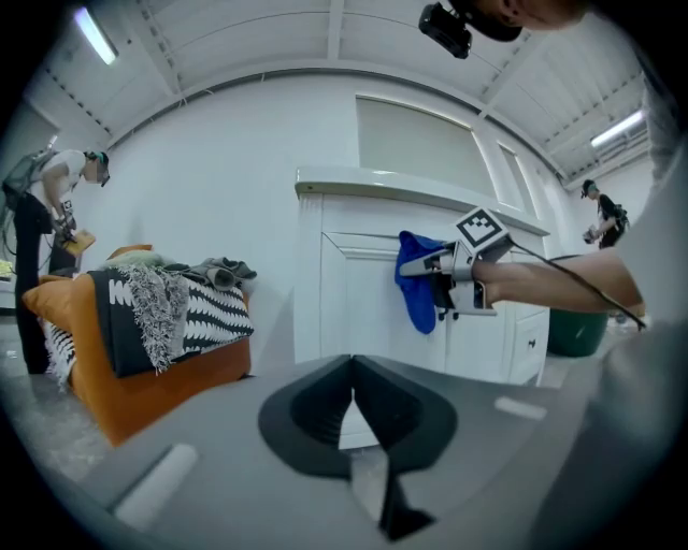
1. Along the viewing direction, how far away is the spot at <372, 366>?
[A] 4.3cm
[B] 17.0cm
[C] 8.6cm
[C] 8.6cm
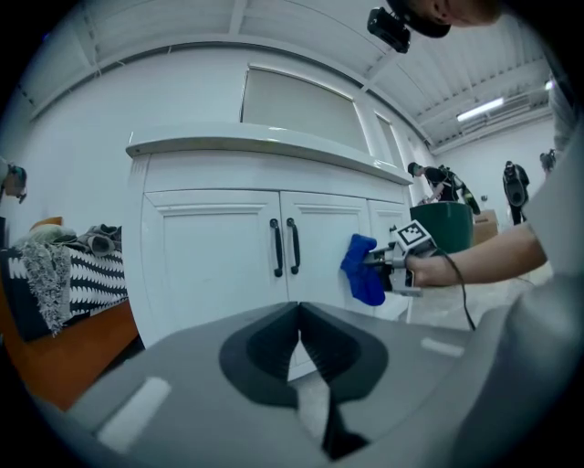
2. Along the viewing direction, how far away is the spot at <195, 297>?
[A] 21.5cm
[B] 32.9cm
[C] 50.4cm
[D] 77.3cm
[A] 21.5cm
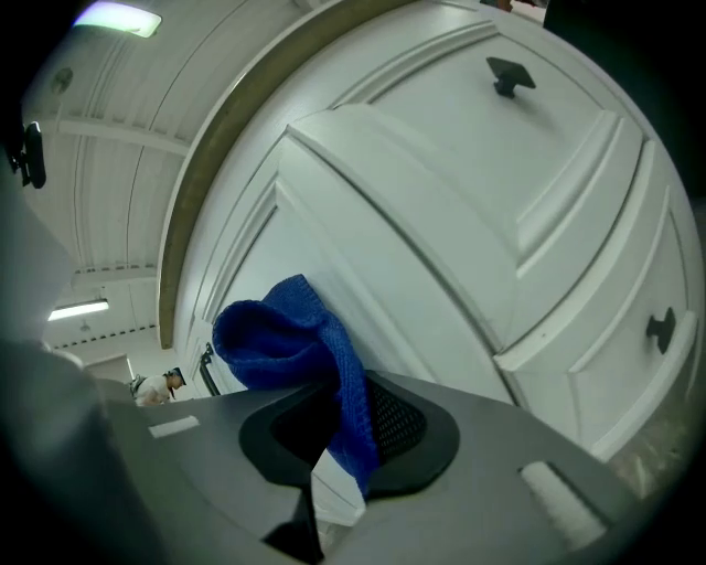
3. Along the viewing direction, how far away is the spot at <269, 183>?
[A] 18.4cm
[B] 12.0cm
[B] 12.0cm
